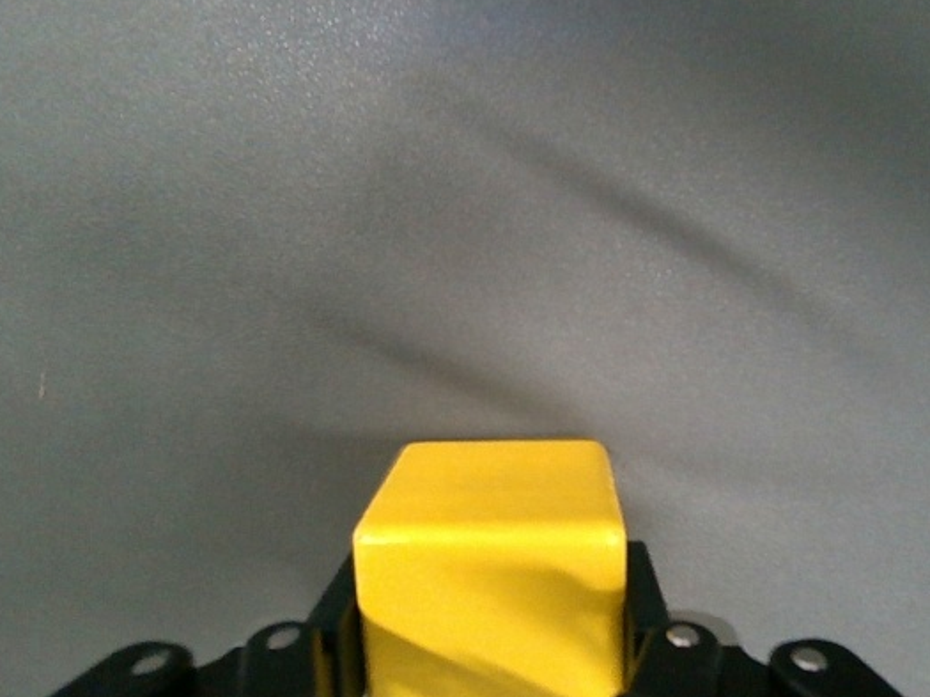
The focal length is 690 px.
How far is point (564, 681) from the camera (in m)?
0.129
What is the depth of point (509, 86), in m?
0.156
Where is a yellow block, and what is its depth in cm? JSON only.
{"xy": [488, 543], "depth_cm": 12.5}
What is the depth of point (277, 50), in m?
0.154
